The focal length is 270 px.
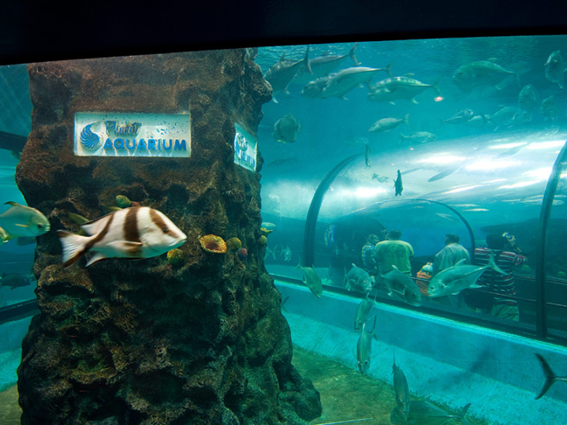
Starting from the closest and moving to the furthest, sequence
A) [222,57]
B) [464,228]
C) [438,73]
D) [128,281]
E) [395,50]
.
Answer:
[128,281], [222,57], [464,228], [395,50], [438,73]

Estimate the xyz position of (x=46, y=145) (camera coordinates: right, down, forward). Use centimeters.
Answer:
(-287, -82, 345)

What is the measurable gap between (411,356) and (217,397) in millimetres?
4136

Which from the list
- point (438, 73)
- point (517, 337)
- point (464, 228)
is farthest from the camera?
point (438, 73)

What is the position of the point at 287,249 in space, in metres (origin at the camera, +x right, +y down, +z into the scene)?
(0.18, 1.41, 10.49)

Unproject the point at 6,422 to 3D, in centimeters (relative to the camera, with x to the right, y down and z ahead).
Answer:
(-369, 280, 382)

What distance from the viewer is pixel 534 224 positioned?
23.6 feet

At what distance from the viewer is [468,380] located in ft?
14.8

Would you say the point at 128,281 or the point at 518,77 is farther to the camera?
the point at 518,77

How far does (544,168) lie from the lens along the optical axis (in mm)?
6930

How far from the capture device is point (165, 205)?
3303mm

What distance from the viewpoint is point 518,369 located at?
4254mm

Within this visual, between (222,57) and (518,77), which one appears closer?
(222,57)

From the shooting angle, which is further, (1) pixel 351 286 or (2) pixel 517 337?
(1) pixel 351 286

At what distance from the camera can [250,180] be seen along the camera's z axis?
15.7 feet

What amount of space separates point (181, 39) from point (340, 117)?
19246 millimetres

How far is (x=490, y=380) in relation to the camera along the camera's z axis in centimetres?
437

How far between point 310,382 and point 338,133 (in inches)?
792

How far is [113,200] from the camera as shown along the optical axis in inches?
129

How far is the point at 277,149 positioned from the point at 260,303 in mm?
18893

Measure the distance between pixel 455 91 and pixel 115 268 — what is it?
802 inches

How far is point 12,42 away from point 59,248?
2.21m

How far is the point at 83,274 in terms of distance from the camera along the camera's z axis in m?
2.98
